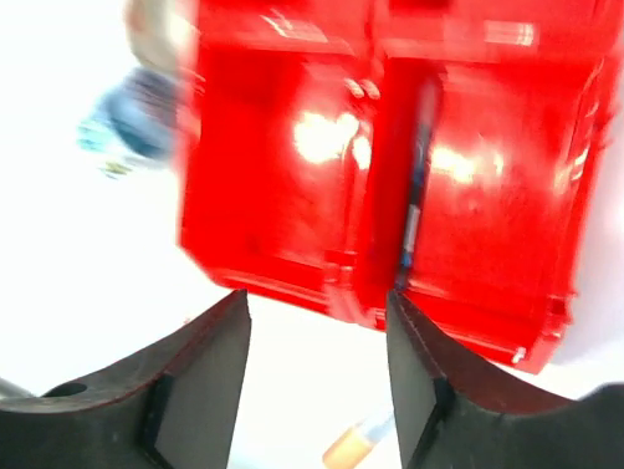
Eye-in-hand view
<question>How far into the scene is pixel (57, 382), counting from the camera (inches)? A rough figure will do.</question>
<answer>21in</answer>
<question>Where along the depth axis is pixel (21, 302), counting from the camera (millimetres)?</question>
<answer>540mm</answer>
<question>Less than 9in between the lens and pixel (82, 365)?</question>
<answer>No</answer>
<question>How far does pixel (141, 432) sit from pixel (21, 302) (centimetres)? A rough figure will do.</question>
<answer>56cm</answer>
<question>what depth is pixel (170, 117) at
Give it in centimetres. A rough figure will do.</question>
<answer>38cm</answer>
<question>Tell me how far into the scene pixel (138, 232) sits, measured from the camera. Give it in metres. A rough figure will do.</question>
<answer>0.46m</answer>
